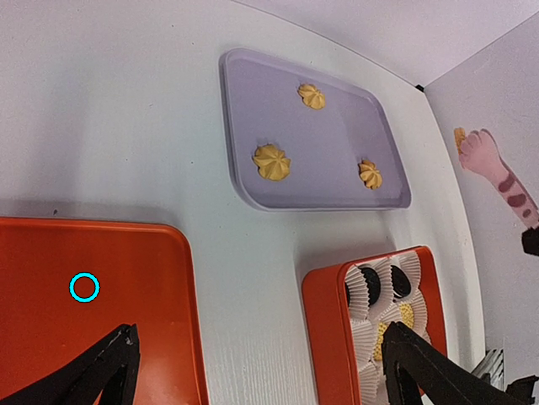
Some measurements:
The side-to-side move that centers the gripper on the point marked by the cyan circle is 14 centimeters left.
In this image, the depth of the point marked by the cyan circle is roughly 18 centimeters.
